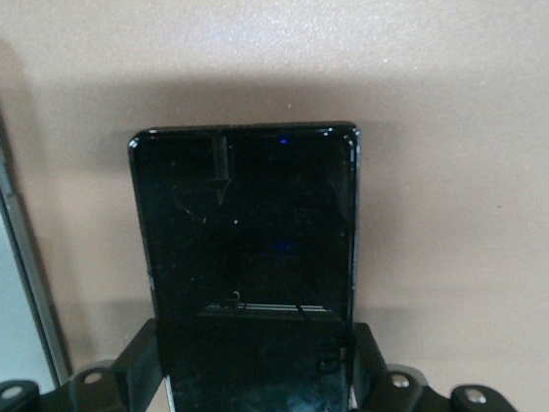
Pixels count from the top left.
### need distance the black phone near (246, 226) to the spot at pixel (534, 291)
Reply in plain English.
In the real scene, the black phone near (246, 226) and the spot at pixel (534, 291) are separated by 11.7 cm, point to point.

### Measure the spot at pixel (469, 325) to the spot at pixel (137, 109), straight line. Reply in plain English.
A straight line from the spot at pixel (469, 325) to the spot at pixel (137, 109) would be 15.2 cm long.

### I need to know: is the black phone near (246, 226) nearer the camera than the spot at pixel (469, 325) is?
Yes.

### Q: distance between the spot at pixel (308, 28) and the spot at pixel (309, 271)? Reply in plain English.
From the spot at pixel (308, 28) to the spot at pixel (309, 271) it is 7.7 cm.

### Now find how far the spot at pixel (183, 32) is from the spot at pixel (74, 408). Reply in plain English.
The vector from the spot at pixel (74, 408) to the spot at pixel (183, 32) has a length of 11.3 cm.

